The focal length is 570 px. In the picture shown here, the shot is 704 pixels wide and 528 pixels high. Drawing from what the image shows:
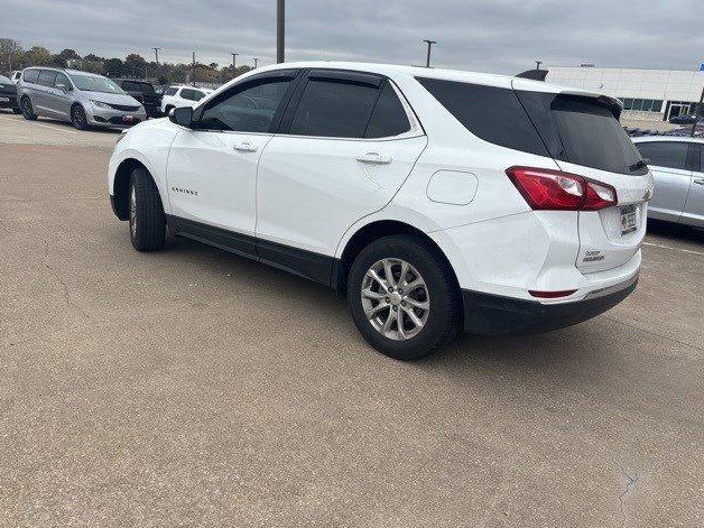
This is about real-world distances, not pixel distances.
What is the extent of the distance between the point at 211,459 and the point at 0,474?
81 cm

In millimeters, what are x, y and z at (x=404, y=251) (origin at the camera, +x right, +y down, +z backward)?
(308, -73, -3352)

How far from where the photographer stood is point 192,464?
244 centimetres

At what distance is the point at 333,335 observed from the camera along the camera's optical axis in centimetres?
387

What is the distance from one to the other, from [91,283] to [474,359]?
295 centimetres

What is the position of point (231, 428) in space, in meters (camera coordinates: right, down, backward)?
(-0.58, 0.79, -2.72)

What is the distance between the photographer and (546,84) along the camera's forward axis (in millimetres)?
3268

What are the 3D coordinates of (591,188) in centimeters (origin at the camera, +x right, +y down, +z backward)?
(125, -39, -297)

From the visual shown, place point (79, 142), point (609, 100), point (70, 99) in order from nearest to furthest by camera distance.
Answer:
point (609, 100) < point (79, 142) < point (70, 99)

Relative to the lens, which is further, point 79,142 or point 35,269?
point 79,142

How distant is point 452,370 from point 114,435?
1942 millimetres

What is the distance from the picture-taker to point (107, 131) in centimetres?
1764

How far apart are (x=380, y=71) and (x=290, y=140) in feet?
2.52

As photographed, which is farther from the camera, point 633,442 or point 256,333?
point 256,333

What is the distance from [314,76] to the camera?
12.9 feet

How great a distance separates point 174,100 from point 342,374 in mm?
21685

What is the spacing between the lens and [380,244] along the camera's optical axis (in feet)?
11.4

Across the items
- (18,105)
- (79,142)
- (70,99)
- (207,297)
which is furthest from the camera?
(18,105)

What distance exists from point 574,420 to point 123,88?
2464 cm

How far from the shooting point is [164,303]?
13.6 ft

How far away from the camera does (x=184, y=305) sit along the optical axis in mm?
4146

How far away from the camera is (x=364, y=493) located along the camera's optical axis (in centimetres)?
237
